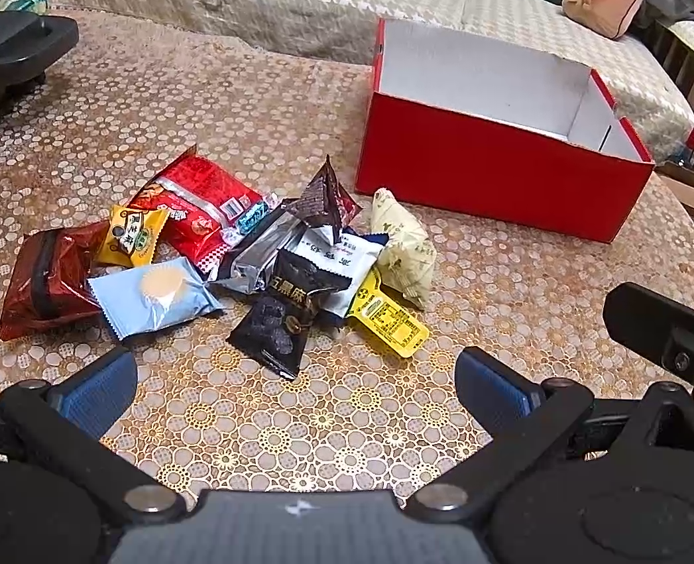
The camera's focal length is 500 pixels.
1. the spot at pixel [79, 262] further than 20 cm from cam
Yes.
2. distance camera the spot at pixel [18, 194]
39.6 cm.
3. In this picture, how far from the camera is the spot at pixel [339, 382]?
33.0 cm.
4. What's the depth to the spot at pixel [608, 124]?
47.9 cm.
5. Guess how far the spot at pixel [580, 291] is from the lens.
42.0 cm.
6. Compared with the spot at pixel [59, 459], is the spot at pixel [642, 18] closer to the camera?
No.
